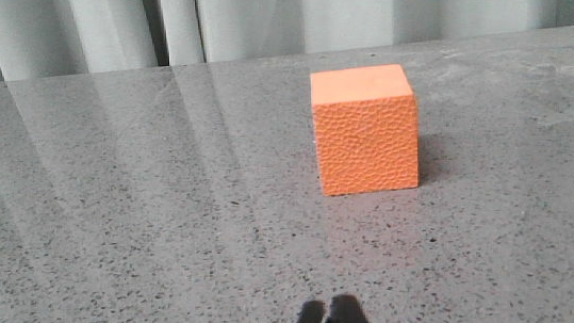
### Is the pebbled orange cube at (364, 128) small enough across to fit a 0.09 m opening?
Yes.

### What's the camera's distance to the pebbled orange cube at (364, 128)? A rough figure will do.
30 cm.

